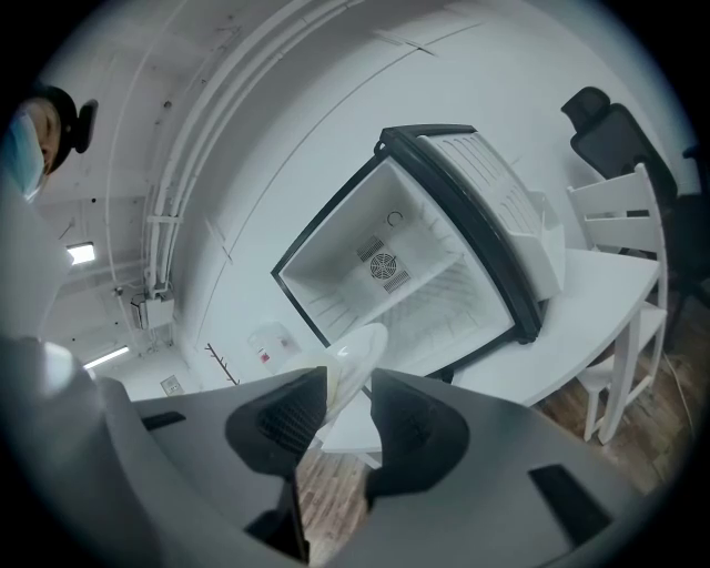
Question: Say the depth of the surface at (297,303). I need it in centimetres. Return JSON.
Answer: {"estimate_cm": 41.8}

Question: Tell me which of the surface at (430,375) and the surface at (344,256) sits nearer to the lens. Return JSON.
Answer: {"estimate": "surface at (430,375)"}

Question: What is the true 3D distance from the surface at (404,148) to the surface at (364,402)? I need it in centimetres. Return JSON.
Answer: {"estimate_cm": 66.2}

Question: Of the surface at (404,148) and the surface at (219,171), which is a longer way from the camera? Return JSON.
Answer: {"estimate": "surface at (219,171)"}

Question: What depth would a depth sensor at the camera report for the surface at (364,402)? I need it in centimetres. Return JSON.
Answer: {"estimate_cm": 48.0}

Question: Give me the depth of the surface at (307,180). I need it in centimetres. Return JSON.
Answer: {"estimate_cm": 102.5}

Question: Q: distance between the surface at (219,171) and the surface at (344,256)? I need it in centimetres. Return JSON.
Answer: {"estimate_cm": 189.1}

